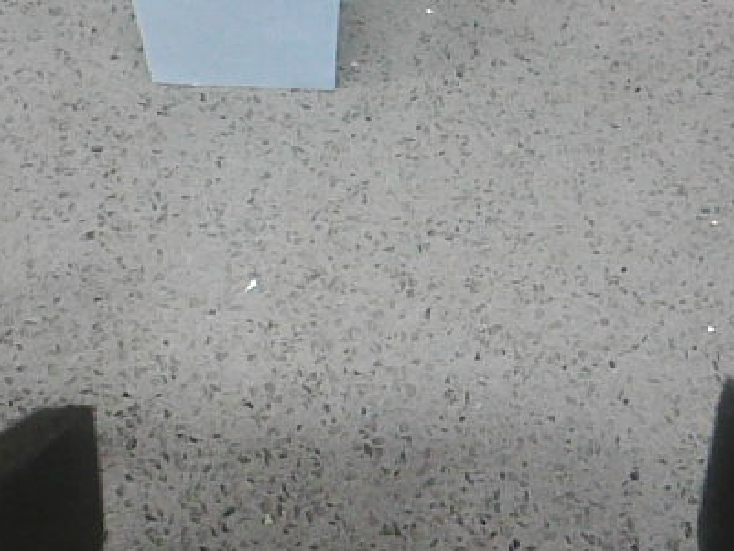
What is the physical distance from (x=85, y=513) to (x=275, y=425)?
0.503 ft

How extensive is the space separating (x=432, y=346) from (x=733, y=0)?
0.602 ft

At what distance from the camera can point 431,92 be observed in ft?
1.00

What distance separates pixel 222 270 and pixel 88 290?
0.04 metres

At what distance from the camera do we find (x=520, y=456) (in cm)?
25.5

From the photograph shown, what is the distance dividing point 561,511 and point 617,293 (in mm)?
71

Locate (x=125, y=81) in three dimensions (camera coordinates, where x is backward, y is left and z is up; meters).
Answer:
(-0.295, 0.079, 0.063)

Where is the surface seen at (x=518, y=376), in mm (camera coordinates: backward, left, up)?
(-265, -45, -30)

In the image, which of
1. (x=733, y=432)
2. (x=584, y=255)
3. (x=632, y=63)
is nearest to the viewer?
(x=733, y=432)

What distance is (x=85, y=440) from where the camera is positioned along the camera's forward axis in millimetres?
101

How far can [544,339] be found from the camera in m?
0.27

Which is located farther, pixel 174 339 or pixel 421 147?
pixel 421 147

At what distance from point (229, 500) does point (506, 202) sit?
12.5 centimetres

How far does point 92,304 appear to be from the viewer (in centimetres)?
26.3

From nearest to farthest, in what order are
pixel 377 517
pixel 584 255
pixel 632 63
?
pixel 377 517, pixel 584 255, pixel 632 63

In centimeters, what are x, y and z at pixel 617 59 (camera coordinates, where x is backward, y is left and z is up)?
(-31.6, -9.0, 7.7)

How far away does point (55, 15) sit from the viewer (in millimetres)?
304

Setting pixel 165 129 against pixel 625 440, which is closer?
pixel 625 440

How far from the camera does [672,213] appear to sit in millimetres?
292

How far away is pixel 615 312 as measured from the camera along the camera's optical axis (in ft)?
0.91

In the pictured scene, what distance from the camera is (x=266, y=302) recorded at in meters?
0.27
